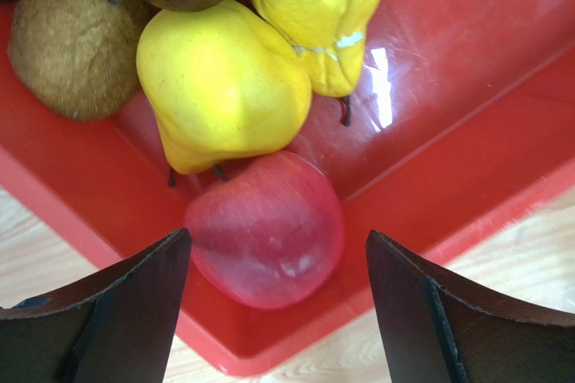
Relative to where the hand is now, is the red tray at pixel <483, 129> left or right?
right
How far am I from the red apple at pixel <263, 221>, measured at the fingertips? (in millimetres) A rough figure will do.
approximately 11 mm
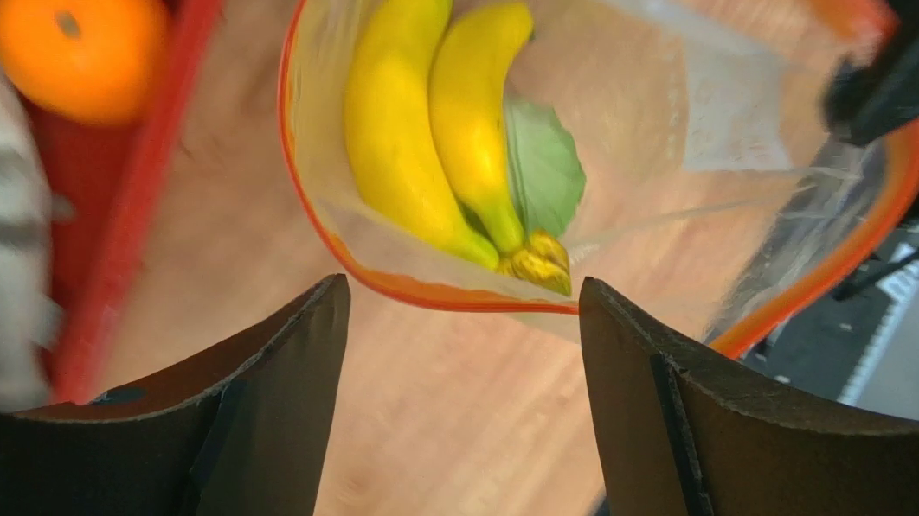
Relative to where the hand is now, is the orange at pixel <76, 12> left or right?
left
